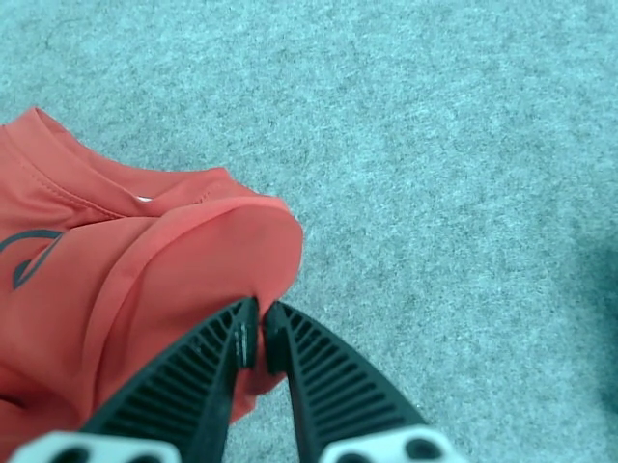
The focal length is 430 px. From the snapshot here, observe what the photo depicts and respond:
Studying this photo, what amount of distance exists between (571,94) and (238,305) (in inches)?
9.48

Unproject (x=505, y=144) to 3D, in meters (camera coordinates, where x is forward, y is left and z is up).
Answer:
(0.248, -0.108, 0.050)

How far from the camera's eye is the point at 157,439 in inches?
3.10

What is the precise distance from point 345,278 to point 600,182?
0.148m

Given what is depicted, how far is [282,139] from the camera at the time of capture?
26.0 cm

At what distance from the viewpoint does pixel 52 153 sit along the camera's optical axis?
210 mm

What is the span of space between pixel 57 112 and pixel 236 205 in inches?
8.12

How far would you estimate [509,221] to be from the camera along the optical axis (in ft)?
0.758

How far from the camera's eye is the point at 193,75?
287mm

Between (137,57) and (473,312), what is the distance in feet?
0.881

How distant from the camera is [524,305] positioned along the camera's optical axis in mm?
215

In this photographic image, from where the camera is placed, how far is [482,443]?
0.193 meters

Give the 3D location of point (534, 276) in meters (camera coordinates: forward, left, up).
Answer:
(0.220, -0.110, -0.022)

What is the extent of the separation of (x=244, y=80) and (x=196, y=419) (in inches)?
9.36

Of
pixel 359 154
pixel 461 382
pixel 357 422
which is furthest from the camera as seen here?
pixel 359 154

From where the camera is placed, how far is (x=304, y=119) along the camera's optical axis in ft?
0.869

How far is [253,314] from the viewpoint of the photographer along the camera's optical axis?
12.6 cm

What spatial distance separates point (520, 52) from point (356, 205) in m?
0.147

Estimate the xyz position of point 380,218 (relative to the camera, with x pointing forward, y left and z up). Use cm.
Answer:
(23.6, -3.5, 0.7)

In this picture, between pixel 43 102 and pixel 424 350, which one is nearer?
pixel 424 350

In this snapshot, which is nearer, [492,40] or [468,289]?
[468,289]

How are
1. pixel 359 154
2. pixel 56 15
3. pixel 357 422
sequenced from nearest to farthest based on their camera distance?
pixel 357 422 → pixel 359 154 → pixel 56 15
